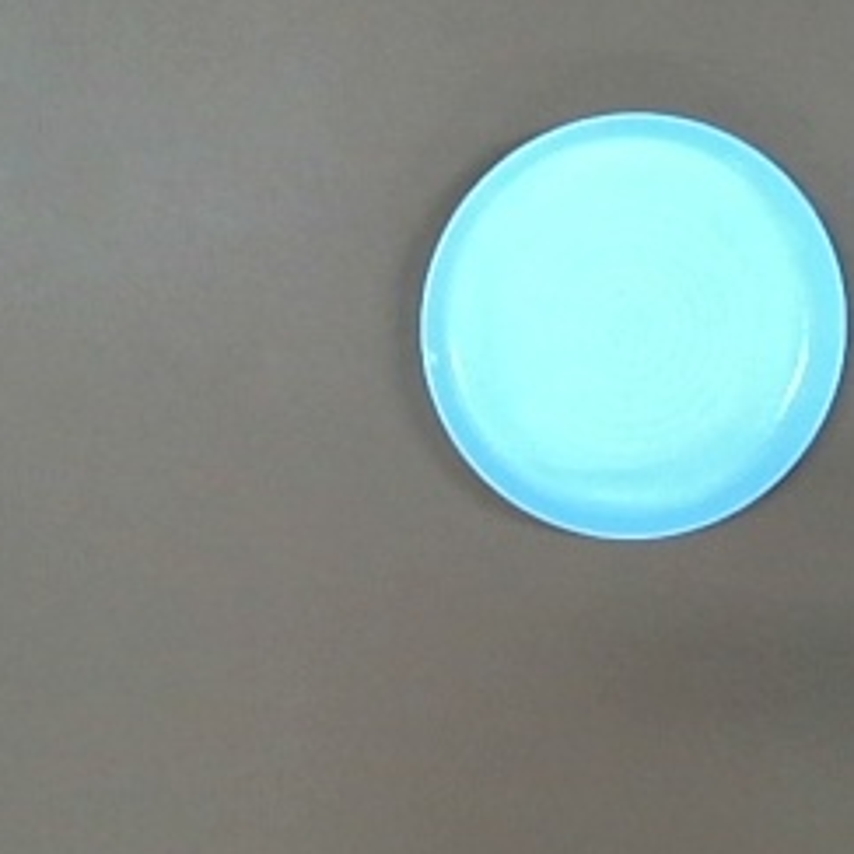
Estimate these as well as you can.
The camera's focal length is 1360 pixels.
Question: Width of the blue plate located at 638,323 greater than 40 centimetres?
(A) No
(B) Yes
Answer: A

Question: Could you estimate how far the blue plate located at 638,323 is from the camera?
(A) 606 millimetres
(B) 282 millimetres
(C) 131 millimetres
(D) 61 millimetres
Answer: A

